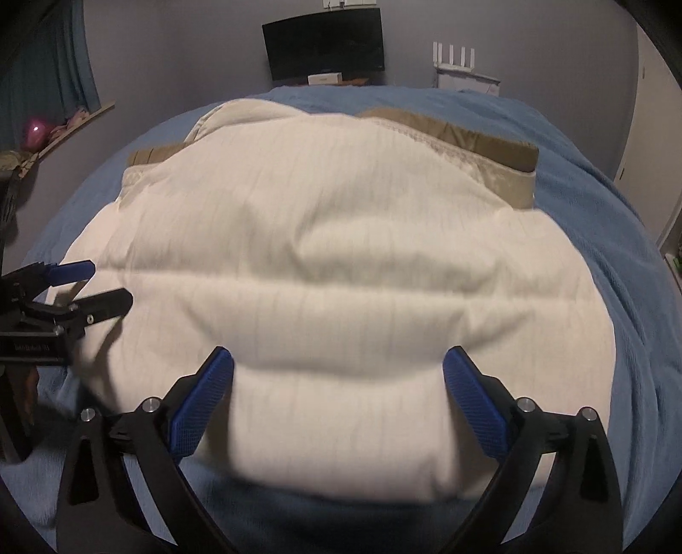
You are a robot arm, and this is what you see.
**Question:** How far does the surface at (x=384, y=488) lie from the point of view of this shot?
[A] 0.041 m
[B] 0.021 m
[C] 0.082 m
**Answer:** C

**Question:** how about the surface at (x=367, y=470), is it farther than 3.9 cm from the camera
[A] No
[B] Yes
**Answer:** B

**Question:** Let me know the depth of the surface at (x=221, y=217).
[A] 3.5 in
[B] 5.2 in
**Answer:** B

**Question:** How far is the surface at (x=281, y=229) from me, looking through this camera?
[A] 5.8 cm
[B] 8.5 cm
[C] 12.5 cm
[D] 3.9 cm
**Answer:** C

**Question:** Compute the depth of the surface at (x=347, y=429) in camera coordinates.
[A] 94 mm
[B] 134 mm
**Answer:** A

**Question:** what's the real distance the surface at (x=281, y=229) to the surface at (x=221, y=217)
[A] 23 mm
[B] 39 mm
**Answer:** B

